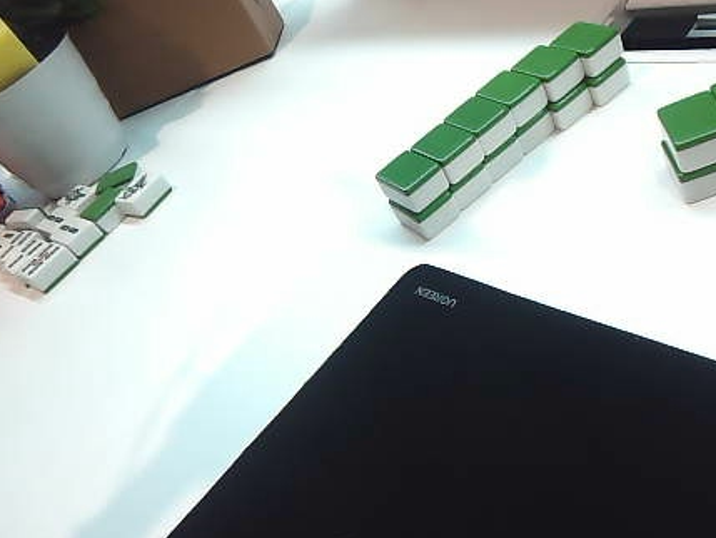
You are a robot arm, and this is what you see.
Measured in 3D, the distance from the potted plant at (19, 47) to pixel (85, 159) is 0.130 m.
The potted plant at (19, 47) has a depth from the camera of 0.798 m.
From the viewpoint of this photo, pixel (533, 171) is 0.540 m away.
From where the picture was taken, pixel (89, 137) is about 0.871 m away.
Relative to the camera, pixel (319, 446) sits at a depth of 0.442 m.
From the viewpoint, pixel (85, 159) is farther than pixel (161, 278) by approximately 0.197 m.
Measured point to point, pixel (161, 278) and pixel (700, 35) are 0.482 m apart.
